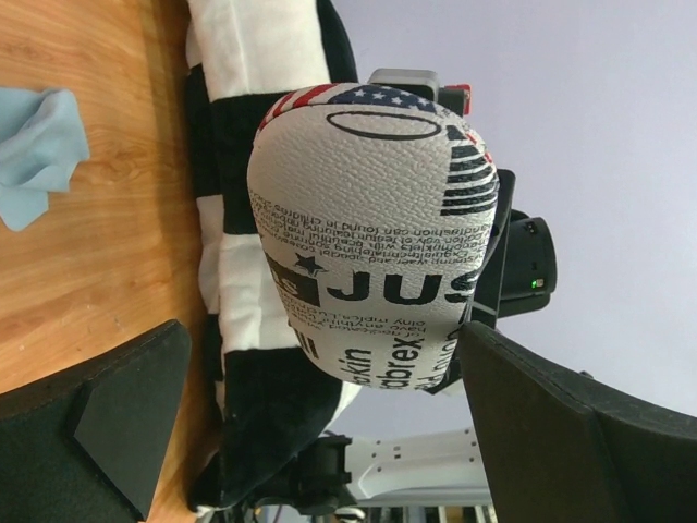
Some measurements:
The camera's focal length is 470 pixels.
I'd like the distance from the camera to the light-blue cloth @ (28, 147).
approx. 28.1 centimeters
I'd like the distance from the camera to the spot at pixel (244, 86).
approx. 48.5 centimeters
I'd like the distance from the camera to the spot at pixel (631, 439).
approx. 6.6 centimeters
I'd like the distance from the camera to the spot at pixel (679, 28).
approx. 74.7 centimeters
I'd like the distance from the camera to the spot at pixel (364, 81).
approx. 80.7 centimeters
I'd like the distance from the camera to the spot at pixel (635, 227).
approx. 80.8 centimeters
